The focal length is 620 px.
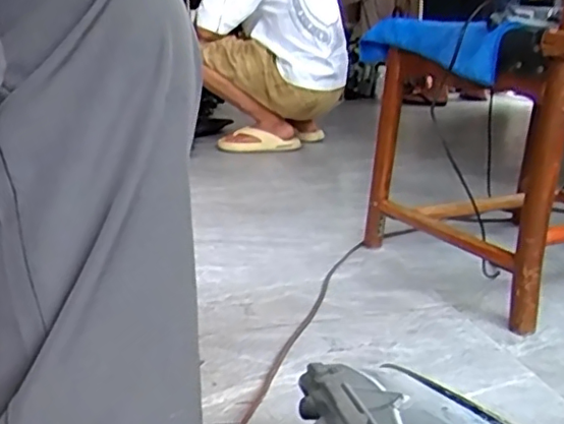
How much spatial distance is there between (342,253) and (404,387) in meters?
0.70

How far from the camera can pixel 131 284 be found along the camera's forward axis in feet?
1.21

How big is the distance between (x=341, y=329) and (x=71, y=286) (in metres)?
0.61

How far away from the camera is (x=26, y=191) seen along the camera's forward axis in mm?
341

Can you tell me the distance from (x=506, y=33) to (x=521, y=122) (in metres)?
1.31

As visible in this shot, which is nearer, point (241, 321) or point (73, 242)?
point (73, 242)

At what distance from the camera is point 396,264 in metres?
1.15

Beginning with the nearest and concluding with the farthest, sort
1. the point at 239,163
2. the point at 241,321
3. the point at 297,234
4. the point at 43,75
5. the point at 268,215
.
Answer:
the point at 43,75 < the point at 241,321 < the point at 297,234 < the point at 268,215 < the point at 239,163

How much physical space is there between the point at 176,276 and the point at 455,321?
2.099 ft

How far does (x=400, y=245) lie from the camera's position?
47.74 inches

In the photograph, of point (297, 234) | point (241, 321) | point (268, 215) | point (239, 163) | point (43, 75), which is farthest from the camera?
point (239, 163)

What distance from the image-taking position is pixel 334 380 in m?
0.48

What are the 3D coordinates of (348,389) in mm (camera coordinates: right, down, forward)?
(49, 132, 457)

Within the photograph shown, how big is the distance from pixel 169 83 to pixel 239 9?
1.62 meters

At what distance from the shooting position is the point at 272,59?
6.174 ft

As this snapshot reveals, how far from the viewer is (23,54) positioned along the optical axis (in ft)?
1.10

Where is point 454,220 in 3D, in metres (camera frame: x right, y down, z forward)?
(0.318, 0.015, 1.134)

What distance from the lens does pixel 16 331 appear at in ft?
1.13

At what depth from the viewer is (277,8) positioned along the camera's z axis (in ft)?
6.10

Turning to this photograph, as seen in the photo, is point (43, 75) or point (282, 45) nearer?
point (43, 75)

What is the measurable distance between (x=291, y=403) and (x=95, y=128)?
0.48 metres

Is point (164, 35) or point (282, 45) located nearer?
point (164, 35)

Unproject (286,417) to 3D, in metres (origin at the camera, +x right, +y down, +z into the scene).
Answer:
(0.005, 0.232, 0.700)
